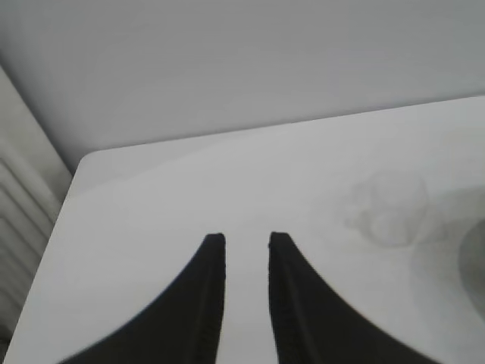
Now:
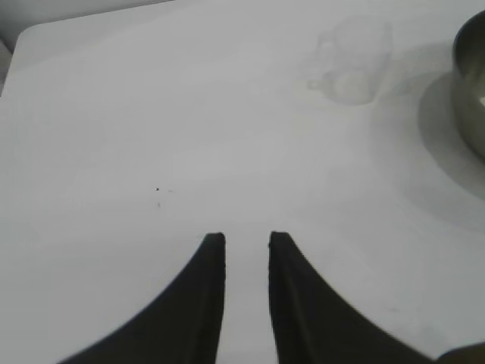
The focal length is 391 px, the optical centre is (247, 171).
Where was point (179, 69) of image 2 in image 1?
[223, 200]
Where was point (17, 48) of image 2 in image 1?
[78, 169]
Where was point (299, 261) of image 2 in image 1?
on the gripper
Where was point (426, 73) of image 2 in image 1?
[463, 219]
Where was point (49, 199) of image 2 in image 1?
[90, 330]
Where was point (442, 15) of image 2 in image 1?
[474, 160]
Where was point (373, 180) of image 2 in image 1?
[415, 335]
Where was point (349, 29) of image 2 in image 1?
[384, 170]
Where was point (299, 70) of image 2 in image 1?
[336, 208]
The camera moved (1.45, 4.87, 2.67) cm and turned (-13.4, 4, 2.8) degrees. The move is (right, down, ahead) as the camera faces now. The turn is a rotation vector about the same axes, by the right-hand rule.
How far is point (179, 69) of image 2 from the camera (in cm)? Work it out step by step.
Match in image 1: (223, 200)
Lens distortion: small
Without the rotation = (223, 200) rotated by (13.4, -4, -2.8) degrees = (194, 110)
Parallax in y = 110 - 69 = 41 px
Pixels from centre = 110 - 171 = -61 px
Depth = (focal length * move down - pixels from centre * move ahead) / parallax = (391 * 4.87 - (-61) * 2.67) / 41 = (1904.17 - (-162.87)) / 41 = 2067.04 / 41 = 50.4 cm
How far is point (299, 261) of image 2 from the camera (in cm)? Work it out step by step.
Match in image 1: it moves with the camera, so can't triangulate
Depth by eye: about 10.1 cm
